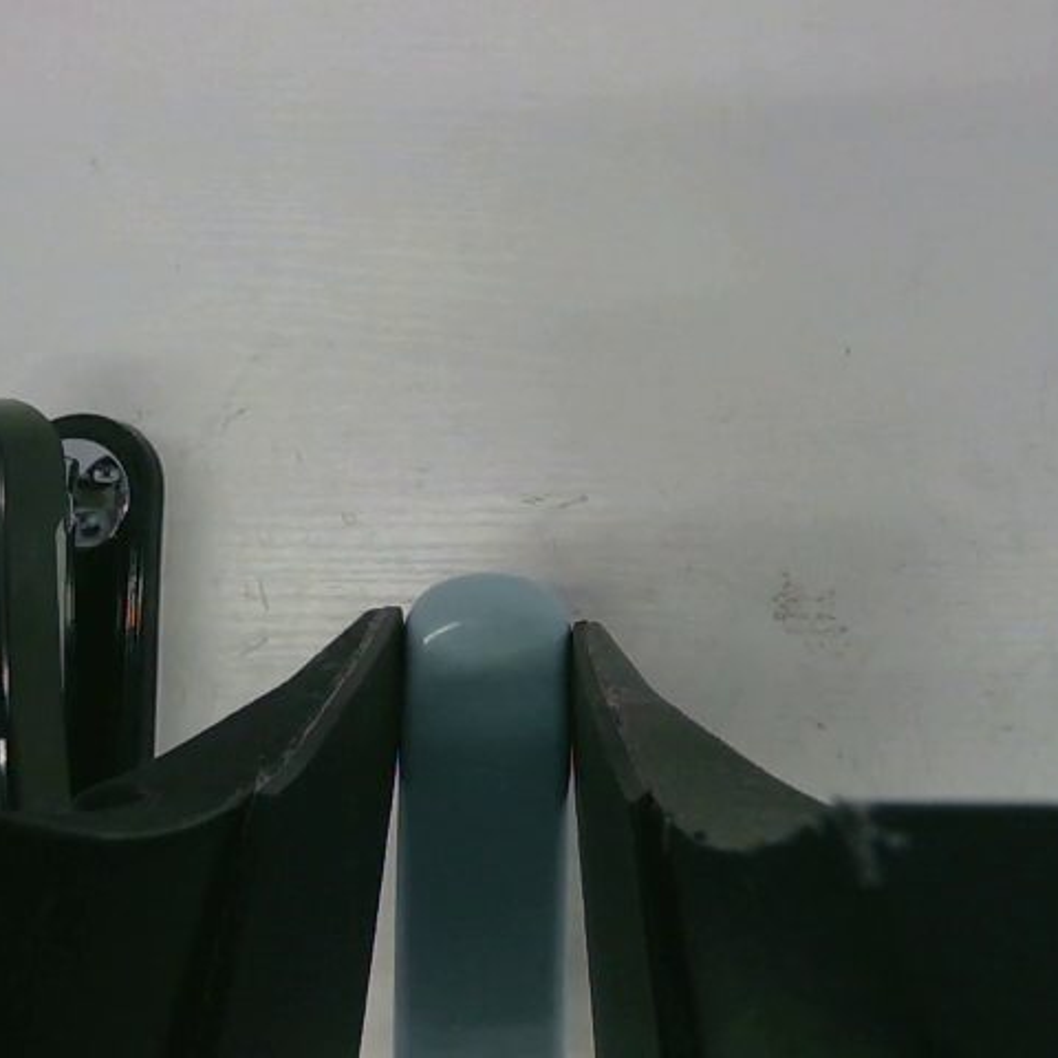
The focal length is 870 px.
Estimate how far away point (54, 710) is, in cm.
17.7
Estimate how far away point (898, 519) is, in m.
0.211
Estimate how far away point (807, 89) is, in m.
0.222
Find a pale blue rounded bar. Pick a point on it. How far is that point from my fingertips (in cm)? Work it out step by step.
Where the fingertips would meet: pixel (484, 638), depth ≈ 14.9 cm
Pale blue rounded bar: pixel (486, 754), depth ≈ 13.8 cm
Ahead = object depth - fingertip depth = 13.8 - 14.9 = -1.1 cm
Right of the fingertips ≈ 0.1 cm
Down from the fingertips ≈ 1.7 cm
Distance = √(ahead² + right² + down²) = √((-1.1)² + 0.1² + 1.7²) = 2.0 cm
